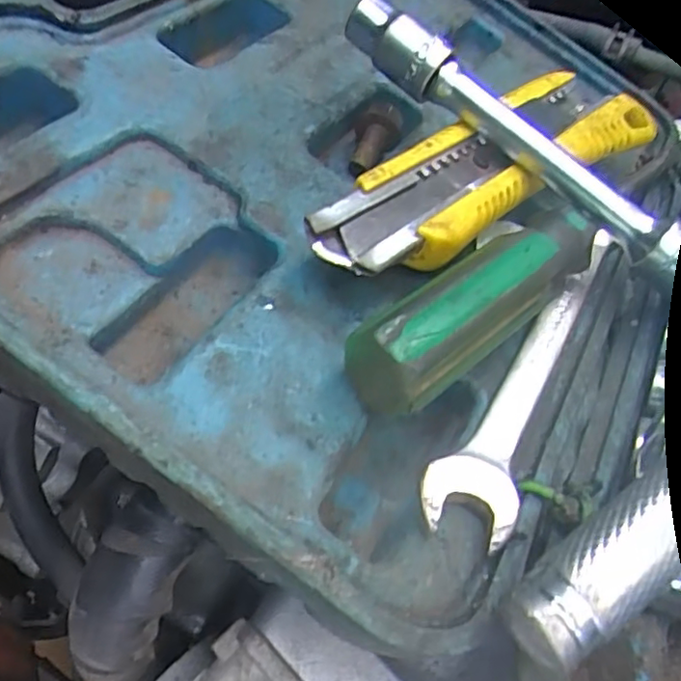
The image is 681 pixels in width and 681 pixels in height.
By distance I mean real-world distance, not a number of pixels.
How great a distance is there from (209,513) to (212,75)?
4.93 inches

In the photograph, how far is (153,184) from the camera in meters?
0.153

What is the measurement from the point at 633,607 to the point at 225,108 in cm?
15.1

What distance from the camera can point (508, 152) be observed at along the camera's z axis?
6.98 inches

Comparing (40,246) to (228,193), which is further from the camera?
(228,193)

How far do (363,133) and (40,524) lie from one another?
0.230 meters

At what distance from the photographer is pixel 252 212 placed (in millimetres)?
156

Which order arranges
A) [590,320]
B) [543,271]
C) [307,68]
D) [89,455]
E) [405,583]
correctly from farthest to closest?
1. [89,455]
2. [307,68]
3. [590,320]
4. [543,271]
5. [405,583]

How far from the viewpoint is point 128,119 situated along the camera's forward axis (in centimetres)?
15.6

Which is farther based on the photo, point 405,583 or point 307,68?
point 307,68

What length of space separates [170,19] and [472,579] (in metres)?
0.171

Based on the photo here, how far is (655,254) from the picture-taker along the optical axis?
16.2 centimetres

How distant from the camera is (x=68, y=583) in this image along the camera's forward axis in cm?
29.6

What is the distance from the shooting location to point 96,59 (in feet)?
0.536

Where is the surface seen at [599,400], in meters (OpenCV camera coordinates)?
(0.065, 0.015, 0.157)

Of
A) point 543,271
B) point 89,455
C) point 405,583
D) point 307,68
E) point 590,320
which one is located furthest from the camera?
point 89,455

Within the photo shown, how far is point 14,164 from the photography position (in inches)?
5.41

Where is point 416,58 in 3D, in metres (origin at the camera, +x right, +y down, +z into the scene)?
(0.021, -0.078, 0.171)

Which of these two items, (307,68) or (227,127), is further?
(307,68)

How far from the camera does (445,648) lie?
11.1 cm

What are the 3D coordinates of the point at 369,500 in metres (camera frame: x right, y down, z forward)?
(0.007, 0.037, 0.145)

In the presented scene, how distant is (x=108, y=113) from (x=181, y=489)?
0.098 m

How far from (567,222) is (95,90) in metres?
0.127
